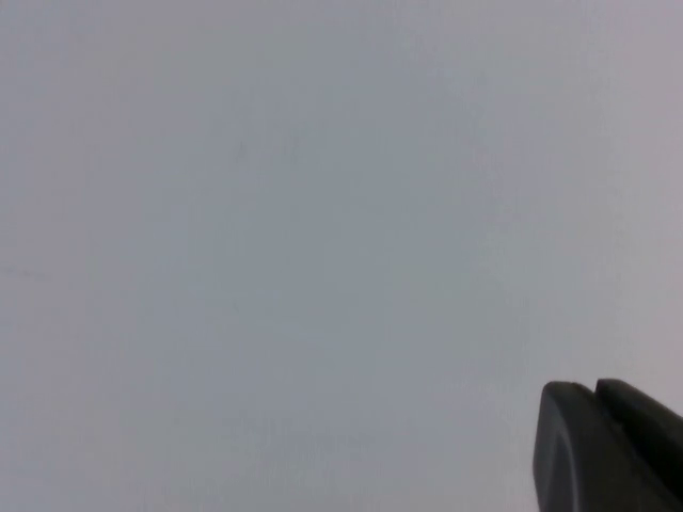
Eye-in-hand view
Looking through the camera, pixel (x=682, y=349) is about 15.0 in away.
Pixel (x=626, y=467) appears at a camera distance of 3.2 in.
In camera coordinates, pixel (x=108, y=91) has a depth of 15.2 in.
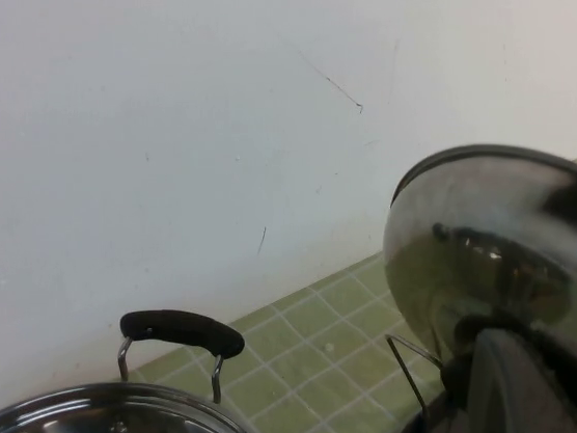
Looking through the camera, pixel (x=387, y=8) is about 21.0 in away.
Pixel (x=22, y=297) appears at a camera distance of 19.1 in.
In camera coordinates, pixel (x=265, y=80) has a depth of 19.7 in.
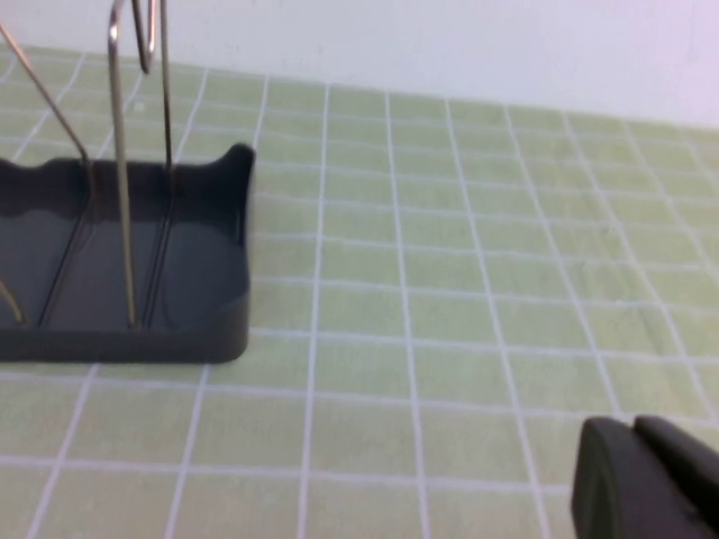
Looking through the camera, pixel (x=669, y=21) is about 20.2 in away.
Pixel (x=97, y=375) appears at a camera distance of 12.0 in.
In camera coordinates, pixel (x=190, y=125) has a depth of 18.7 in.
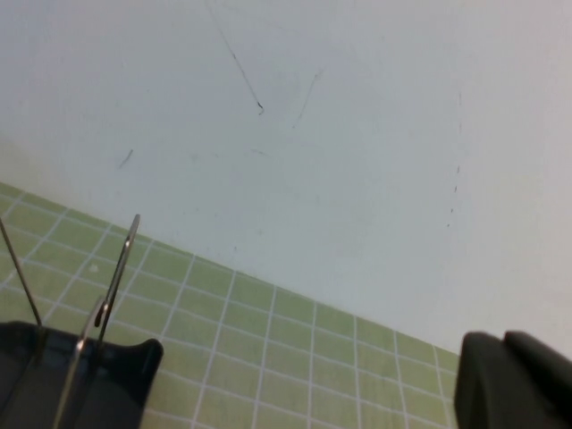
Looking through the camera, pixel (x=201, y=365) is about 18.6 in away.
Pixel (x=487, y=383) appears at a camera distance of 3.7 in.
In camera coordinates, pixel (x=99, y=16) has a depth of 19.0 in.
